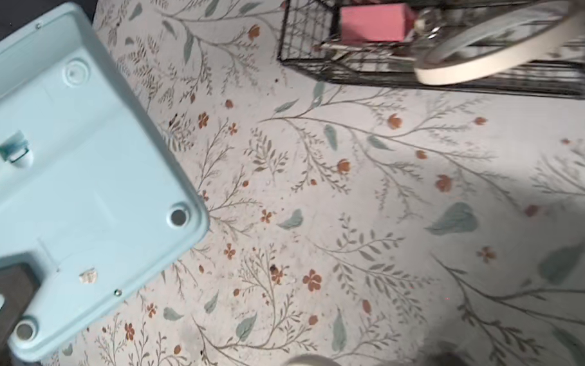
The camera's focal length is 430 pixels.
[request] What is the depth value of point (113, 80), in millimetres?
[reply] About 195 millimetres.
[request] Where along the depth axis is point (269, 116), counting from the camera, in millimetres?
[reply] Roughly 424 millimetres from the viewpoint.
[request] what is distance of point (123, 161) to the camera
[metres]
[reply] Depth: 0.20 metres.
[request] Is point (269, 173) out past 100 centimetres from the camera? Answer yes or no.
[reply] No.
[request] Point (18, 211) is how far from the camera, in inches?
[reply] 8 inches or so.
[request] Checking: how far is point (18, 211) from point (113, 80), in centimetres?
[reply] 8 centimetres
